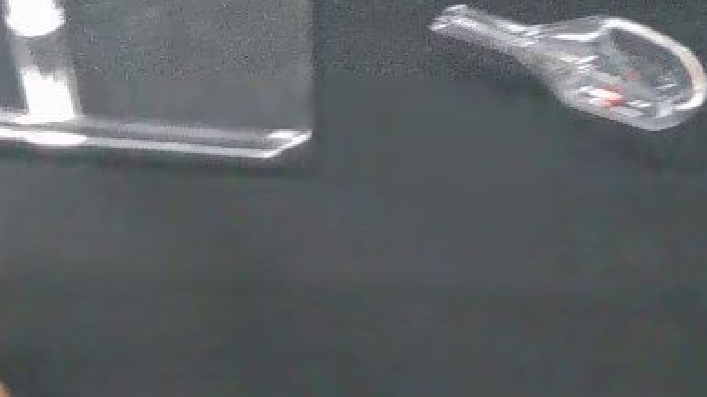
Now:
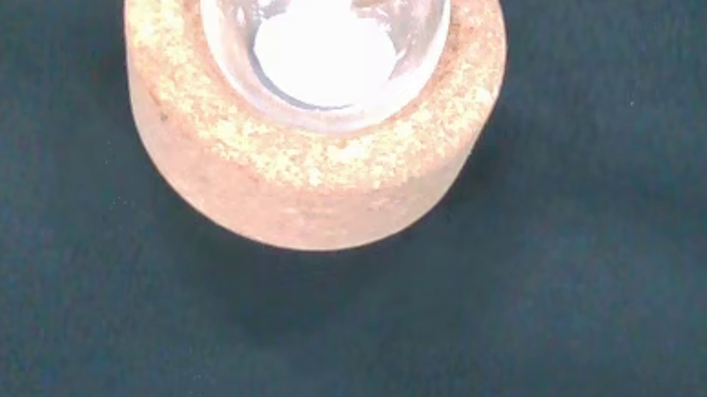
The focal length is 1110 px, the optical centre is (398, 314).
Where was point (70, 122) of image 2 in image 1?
out of view
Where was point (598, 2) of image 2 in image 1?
[133, 367]
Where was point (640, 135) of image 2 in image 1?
out of view
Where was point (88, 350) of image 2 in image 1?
out of view
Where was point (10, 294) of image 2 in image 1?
out of view
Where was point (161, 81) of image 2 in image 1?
out of view
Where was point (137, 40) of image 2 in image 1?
out of view
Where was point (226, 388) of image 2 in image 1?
out of view
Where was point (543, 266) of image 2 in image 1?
out of view
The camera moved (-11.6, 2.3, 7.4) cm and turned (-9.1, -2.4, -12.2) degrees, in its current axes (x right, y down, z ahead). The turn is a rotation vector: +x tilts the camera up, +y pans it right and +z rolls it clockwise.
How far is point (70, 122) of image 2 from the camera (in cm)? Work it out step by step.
Same point in image 1: out of view, so can't triangulate
Estimated depth ~ 24.2 cm
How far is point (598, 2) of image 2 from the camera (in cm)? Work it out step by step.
Same point in image 1: (133, 367)
Lens distortion: small
Without the rotation = (133, 367) rotated by (9.1, 2.4, 12.2) degrees = (193, 139)
Parallax in x = 193 - 598 = -405 px
Pixels from centre = 193 - 398 = -205 px
Depth = (focal length * move right - pixels from centre * move ahead) / parallax = (1110 * (-11.6) - (-205) * 7.4) / (-405) = (-12876 - (-1517)) / (-405) = -11359 / (-405) = 28.0 cm
